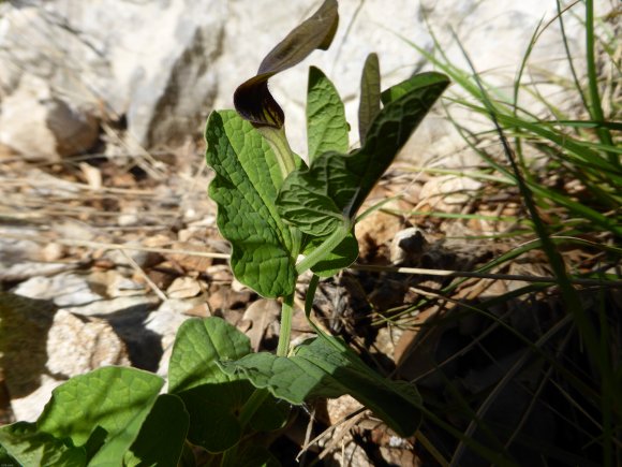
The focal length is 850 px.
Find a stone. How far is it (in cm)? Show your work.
Location: (448, 192)
Opposite edges: (420, 198), (483, 185)
Size in pixels = √((483 − 420)² + (198 − 185)²) = 64 px
Physical size ≈ 2.3 cm
Depth = focal length × physical size ÷ size in pixels = 850 × 2.3 ÷ 64 = 30.5 cm
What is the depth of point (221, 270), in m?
0.285
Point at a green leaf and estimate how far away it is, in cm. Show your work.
Location: (331, 380)
Opposite edges: (222, 363), (419, 404)
Size in pixels = √((419 − 222)² + (404 − 363)²) = 201 px
Physical size ≈ 4.1 cm
Depth = focal length × physical size ÷ size in pixels = 850 × 4.1 ÷ 201 = 17.3 cm
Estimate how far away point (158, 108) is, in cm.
38.6
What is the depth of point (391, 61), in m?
0.341
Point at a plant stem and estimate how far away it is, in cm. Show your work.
Location: (285, 325)
Opposite edges: (282, 355), (292, 293)
Size in pixels = √((292 − 282)² + (355 − 293)²) = 63 px
Physical size ≈ 1.4 cm
Depth = focal length × physical size ÷ size in pixels = 850 × 1.4 ÷ 63 = 18.9 cm
